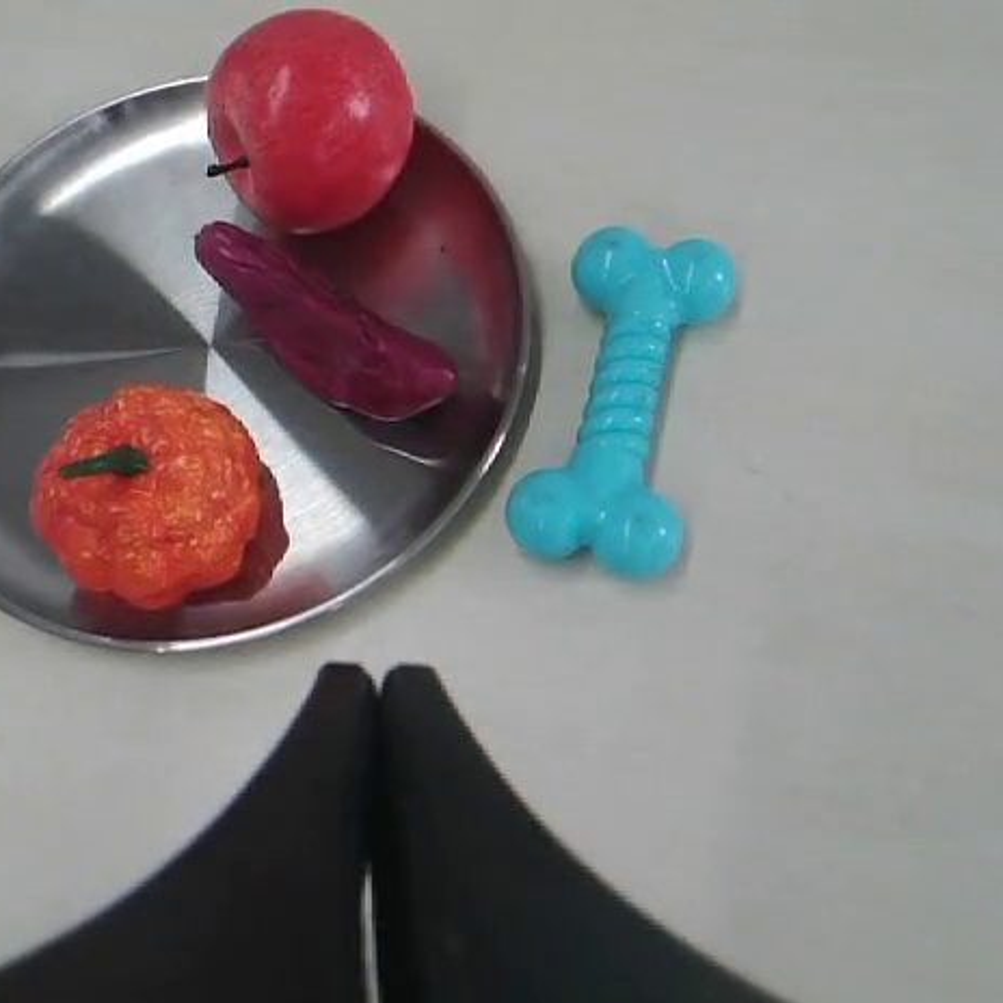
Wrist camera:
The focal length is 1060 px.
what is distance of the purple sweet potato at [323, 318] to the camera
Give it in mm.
390 millimeters

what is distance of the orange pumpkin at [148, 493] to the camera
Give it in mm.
355 millimeters

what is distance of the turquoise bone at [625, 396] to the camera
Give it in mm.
376 millimeters

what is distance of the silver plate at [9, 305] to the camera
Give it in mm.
450 millimeters

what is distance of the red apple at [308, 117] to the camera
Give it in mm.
390 millimeters

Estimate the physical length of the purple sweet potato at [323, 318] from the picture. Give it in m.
0.113 meters

